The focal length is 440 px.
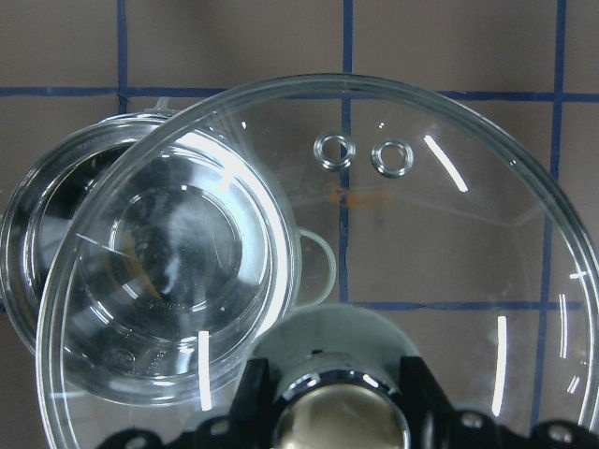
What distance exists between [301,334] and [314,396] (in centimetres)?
2.5

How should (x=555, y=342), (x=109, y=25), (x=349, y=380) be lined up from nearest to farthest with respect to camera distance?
(x=349, y=380) → (x=109, y=25) → (x=555, y=342)

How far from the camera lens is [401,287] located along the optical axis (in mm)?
495

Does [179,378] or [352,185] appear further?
[352,185]

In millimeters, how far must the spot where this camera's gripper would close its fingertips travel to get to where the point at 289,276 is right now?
223

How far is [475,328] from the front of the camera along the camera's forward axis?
1.647 feet

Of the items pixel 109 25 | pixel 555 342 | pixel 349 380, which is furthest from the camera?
pixel 555 342

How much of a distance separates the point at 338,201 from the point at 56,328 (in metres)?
0.34

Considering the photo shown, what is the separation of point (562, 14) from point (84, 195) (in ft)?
1.71

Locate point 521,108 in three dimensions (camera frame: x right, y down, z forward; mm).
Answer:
(242, -127, 478)

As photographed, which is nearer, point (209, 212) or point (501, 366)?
point (209, 212)

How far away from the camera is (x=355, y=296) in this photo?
494mm

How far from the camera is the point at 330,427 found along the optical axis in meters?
0.13

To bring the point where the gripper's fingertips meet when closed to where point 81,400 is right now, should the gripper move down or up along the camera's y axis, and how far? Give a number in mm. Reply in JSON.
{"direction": "down", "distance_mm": 22}

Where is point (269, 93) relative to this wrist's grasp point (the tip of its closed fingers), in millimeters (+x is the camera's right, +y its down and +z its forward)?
(-25, -113, 24)

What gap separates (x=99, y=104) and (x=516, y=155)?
1.406 ft

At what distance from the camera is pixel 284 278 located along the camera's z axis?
1.271ft

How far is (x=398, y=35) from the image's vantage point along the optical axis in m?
0.47

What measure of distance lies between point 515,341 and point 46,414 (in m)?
0.48

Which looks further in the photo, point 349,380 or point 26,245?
point 26,245

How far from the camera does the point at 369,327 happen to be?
0.15 m

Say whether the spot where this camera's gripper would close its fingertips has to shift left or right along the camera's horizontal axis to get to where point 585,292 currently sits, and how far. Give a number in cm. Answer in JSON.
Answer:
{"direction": "right", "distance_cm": 11.4}

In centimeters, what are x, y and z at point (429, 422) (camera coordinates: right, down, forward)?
(3.6, 5.5, 12.1)

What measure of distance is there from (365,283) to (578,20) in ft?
1.22

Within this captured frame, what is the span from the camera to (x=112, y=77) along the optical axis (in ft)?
1.52

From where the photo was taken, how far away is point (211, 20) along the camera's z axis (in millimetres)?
460

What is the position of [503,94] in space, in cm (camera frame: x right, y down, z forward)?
(22.1, -14.3, 47.6)
